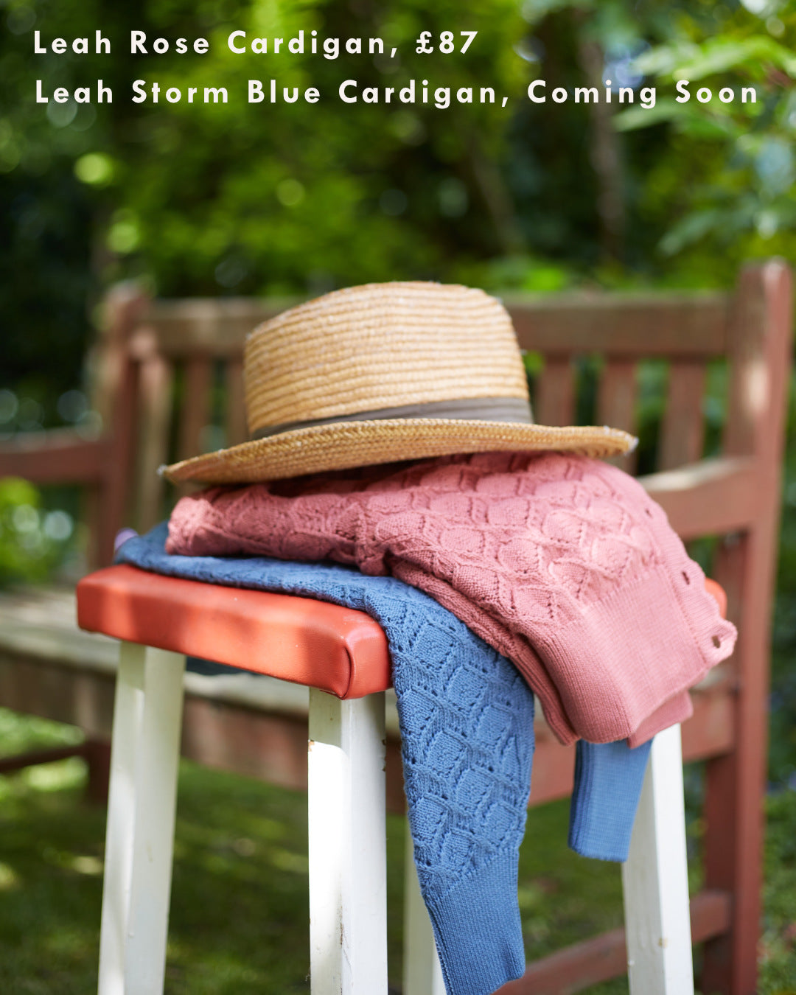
The camera is separated from the grey hat band by 1172 mm.
Judging by eye, the orange leather stool seat is 1094 mm from the camera.
The leah rose cardigan, £87 at x=508, y=572 sits 1063 mm from the camera.
A straight line from the grey hat band at x=425, y=411 to the leah rose cardigan, £87 at x=508, y=572 would be 163 mm long.
The orange leather stool seat at x=239, y=628 and the straw hat brim at x=388, y=446 are 159 mm apart.
In camera coordinates, the straw hat brim has a depth of 1126 mm.
Along the camera's viewing axis, pixel x=433, y=440 is 1122 mm out.
From the viewpoint of this photo, pixel x=337, y=774 is 1046 mm away.
